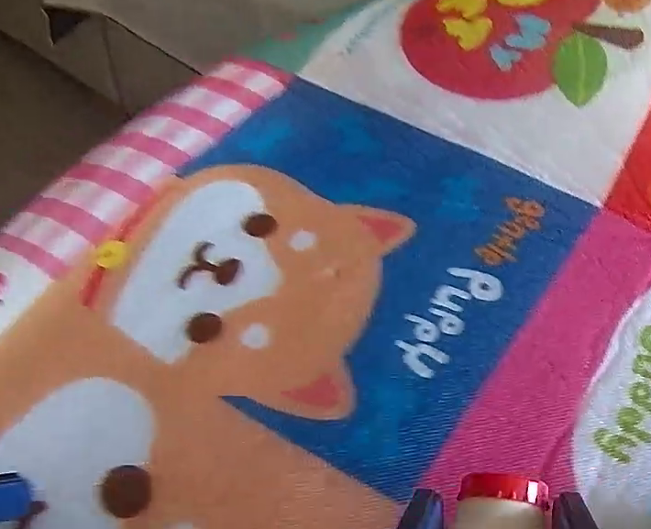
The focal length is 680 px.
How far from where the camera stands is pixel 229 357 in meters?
0.283

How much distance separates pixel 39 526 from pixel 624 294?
0.272m

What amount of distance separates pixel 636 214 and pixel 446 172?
0.339 ft

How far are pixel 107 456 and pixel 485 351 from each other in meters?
0.161

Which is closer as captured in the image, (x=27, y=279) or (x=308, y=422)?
(x=308, y=422)

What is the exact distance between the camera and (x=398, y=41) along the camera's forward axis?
1.315ft

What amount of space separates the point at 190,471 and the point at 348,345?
8.4cm

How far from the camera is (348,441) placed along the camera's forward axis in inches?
9.98

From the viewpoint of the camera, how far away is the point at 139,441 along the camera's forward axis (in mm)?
258

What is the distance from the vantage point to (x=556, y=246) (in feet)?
1.046

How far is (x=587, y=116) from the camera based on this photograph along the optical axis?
0.347 metres

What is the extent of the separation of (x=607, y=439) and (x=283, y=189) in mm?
201

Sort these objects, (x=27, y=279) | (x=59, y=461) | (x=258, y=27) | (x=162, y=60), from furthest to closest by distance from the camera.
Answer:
(x=162, y=60) > (x=258, y=27) > (x=27, y=279) > (x=59, y=461)

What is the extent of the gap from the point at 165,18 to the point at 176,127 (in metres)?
0.628

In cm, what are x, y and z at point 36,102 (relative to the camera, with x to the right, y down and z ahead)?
(-65.3, -36.3, 139.1)

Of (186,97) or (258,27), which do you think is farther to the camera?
(258,27)

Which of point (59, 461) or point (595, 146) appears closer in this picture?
point (59, 461)

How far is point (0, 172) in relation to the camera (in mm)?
1248

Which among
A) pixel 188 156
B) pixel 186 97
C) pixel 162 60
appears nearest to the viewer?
pixel 188 156

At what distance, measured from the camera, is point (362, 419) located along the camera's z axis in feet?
0.852

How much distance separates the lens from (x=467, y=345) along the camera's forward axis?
281 mm

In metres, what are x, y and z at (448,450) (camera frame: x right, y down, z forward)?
(0.045, 0.070, 0.247)

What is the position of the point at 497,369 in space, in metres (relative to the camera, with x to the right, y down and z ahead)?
(0.070, 0.043, 0.271)
